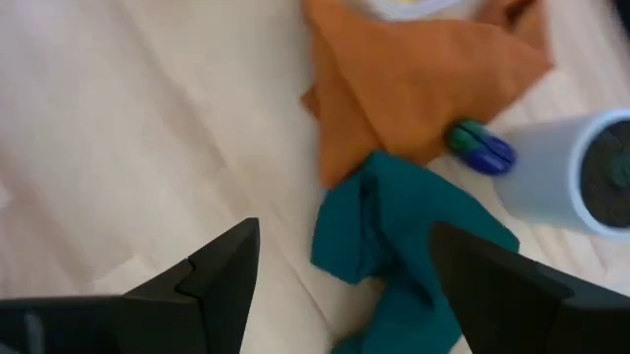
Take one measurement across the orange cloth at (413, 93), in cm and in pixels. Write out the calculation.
True span ≈ 17.3 cm
Edges: (307, 93), (523, 93)
Span in the image = 523 − 307 = 216 px
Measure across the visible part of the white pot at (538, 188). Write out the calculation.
True span ≈ 8.4 cm
Edges: (562, 120), (562, 226)
Span in the image = 226 − 120 = 106 px
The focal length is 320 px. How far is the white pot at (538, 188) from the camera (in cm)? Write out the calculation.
Depth = focal length × true span ÷ span in the image = 320 × 8.4 ÷ 106 = 25.4 cm
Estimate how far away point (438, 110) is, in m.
0.24
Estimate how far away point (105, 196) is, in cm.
23.9
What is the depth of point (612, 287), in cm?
31.7
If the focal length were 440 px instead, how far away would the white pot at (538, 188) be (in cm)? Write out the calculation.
Depth = focal length × true span ÷ span in the image = 440 × 8.4 ÷ 106 = 34.9 cm
